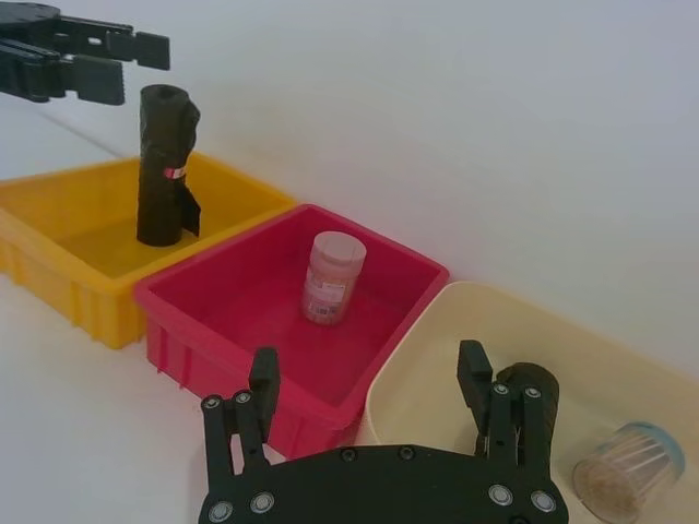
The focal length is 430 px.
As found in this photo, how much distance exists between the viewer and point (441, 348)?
1.413 feet

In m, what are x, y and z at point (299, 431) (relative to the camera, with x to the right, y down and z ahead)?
(-0.032, 0.107, 0.269)

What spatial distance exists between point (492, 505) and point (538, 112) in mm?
332

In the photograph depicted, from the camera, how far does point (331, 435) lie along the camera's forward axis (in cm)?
25.2

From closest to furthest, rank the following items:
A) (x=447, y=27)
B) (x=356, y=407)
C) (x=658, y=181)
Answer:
(x=356, y=407), (x=658, y=181), (x=447, y=27)

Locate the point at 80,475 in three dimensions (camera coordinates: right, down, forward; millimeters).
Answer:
(-166, 131, 260)

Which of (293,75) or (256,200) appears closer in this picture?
(293,75)

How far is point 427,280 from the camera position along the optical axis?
44.3 centimetres

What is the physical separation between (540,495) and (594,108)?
321mm

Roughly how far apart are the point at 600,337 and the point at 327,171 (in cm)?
31.4

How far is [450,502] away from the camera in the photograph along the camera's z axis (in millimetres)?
98

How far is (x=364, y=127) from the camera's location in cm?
43.2

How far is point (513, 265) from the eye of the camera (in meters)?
0.410

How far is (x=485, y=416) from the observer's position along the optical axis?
0.140m

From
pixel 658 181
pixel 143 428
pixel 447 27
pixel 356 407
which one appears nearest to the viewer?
pixel 356 407

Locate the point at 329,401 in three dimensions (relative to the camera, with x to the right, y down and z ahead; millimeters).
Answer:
(-18, 113, 350)

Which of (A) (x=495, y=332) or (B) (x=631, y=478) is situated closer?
(B) (x=631, y=478)

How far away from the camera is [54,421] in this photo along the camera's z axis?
0.921 ft

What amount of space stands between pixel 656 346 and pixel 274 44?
1.524 ft

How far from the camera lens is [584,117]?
0.333 meters

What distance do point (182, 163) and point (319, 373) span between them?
0.787 ft

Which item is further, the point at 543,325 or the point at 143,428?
the point at 543,325

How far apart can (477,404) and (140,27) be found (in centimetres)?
58.1
